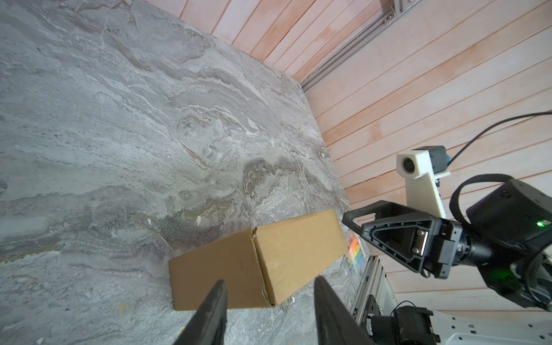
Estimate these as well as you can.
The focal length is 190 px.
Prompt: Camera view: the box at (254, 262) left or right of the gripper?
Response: Left

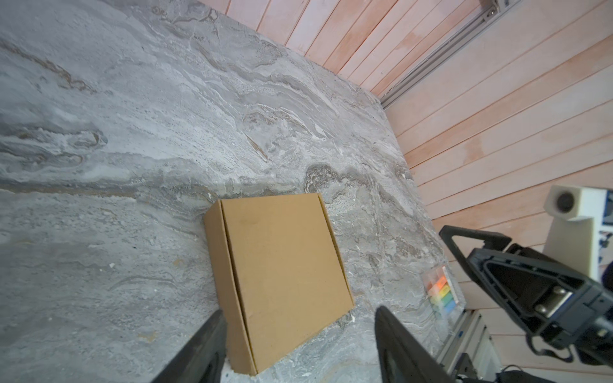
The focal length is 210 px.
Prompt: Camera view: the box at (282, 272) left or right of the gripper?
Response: Left

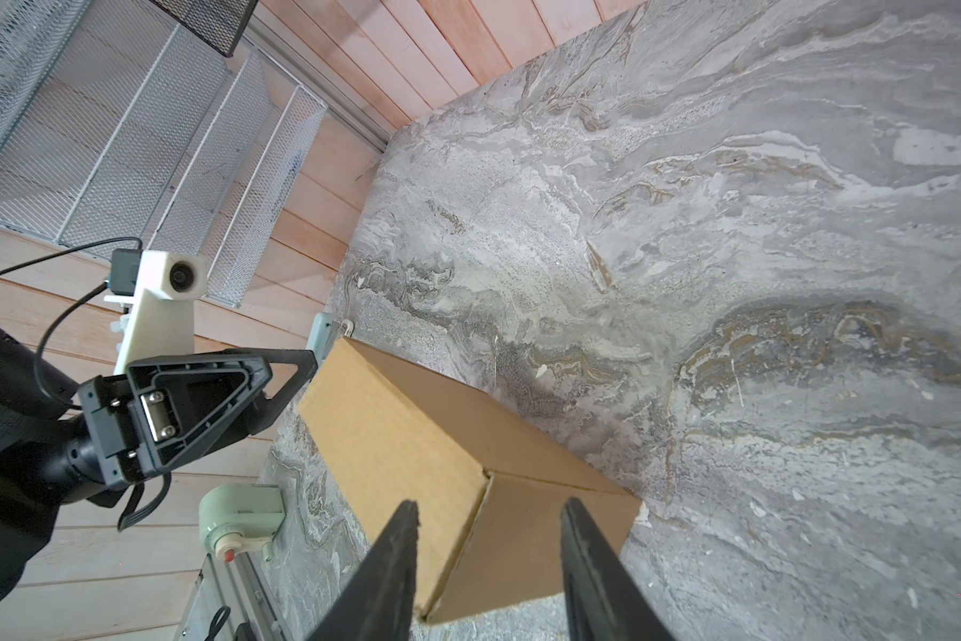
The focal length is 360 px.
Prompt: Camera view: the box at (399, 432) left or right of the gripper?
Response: Left

